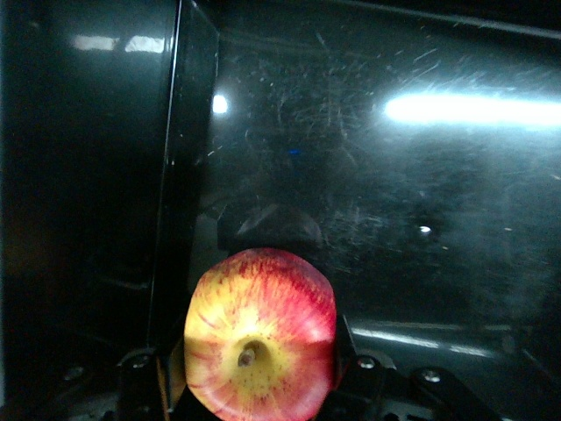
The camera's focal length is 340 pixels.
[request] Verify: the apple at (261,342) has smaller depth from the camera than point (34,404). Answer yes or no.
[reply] no
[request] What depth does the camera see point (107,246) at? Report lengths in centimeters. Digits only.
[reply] 15.1
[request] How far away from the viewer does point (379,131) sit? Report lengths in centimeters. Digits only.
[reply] 17.7
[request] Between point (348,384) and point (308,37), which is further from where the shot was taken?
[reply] point (308,37)
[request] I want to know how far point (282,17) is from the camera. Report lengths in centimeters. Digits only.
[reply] 16.9
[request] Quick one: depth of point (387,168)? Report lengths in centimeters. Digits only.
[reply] 18.1
